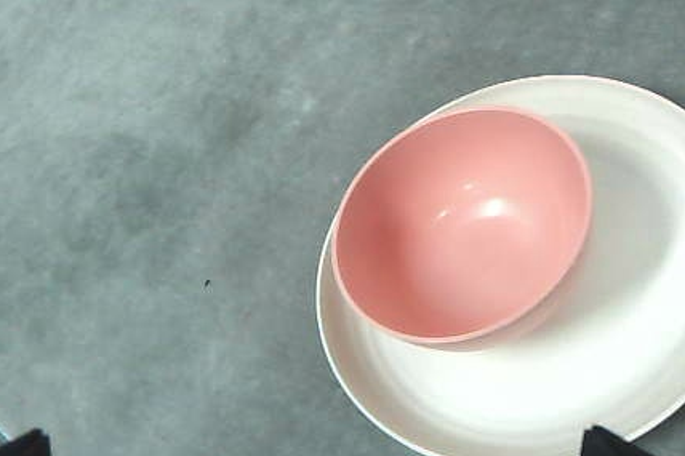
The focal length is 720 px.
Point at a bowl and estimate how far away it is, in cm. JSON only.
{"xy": [463, 224], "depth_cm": 38.4}
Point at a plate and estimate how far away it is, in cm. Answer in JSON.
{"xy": [655, 312], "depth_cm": 31.9}
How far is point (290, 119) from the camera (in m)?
0.480
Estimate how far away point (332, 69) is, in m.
0.480
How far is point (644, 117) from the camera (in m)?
0.344
